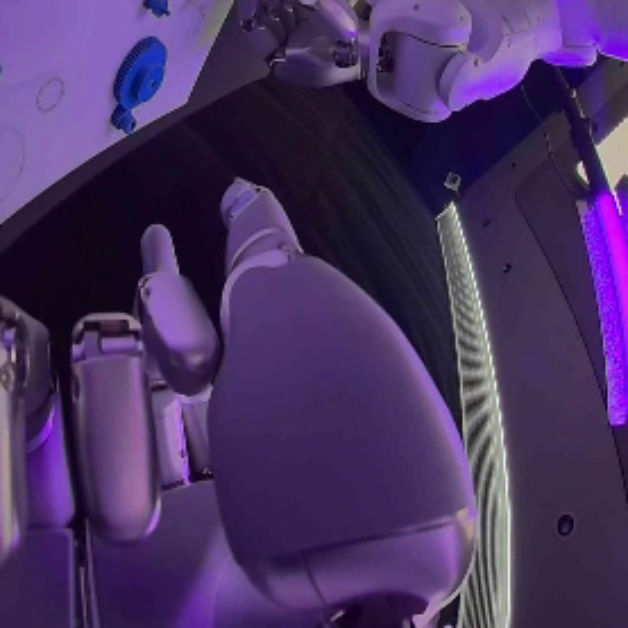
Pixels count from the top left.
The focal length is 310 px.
Operator: What is the distance between the camera and the surface at (465,175) in m? Roughly is fine.
Robot: about 2.7 metres
Operator: From the camera's viewpoint, is the surface at (327,139) closer in than the surface at (438,173)?
Robot: yep
Operator: The surface at (486,372): more than 3 metres from the lens or not?
Robot: nope
